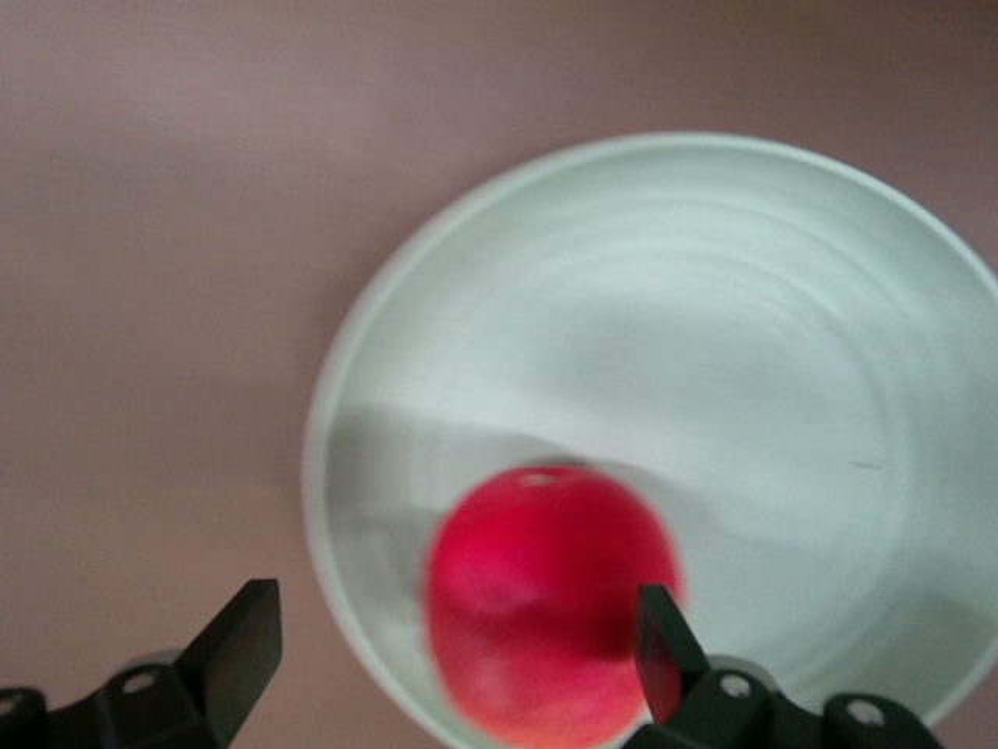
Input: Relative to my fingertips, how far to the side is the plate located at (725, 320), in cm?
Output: 8.3 cm to the right
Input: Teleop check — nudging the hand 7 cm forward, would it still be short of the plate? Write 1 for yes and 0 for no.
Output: 0
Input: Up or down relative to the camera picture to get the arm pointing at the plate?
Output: Up
